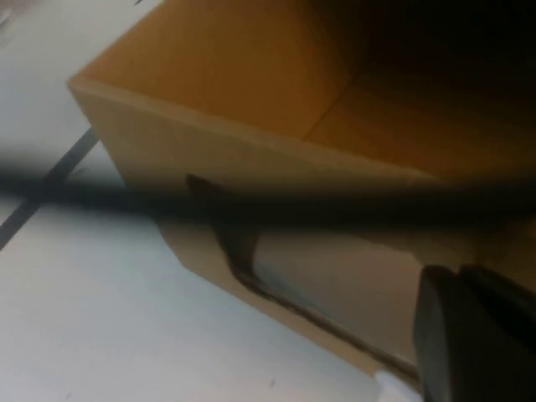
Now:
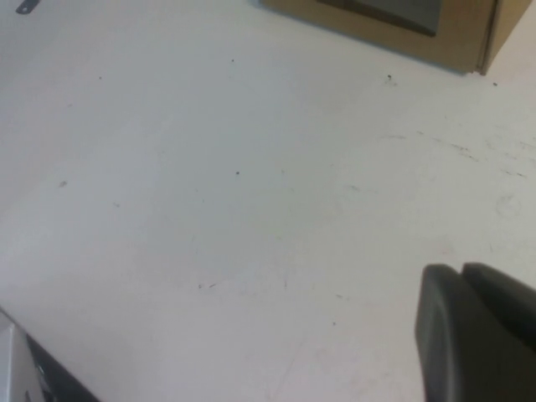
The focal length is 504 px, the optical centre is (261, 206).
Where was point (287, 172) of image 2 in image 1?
out of view
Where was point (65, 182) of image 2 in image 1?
out of view
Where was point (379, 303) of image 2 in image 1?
out of view
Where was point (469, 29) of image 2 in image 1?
out of view
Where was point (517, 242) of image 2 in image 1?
out of view
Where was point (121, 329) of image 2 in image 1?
out of view
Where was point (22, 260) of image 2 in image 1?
out of view
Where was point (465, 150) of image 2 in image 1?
out of view
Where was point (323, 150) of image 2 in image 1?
out of view
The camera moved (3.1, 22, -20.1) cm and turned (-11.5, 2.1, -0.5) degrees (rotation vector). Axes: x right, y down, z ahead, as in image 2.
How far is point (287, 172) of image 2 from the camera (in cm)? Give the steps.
Same point in image 1: out of view, so can't triangulate
Depth by eye ≈ 48.5 cm
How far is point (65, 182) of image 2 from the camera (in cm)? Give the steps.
Same point in image 1: out of view, so can't triangulate
Depth by eye ≈ 52.7 cm
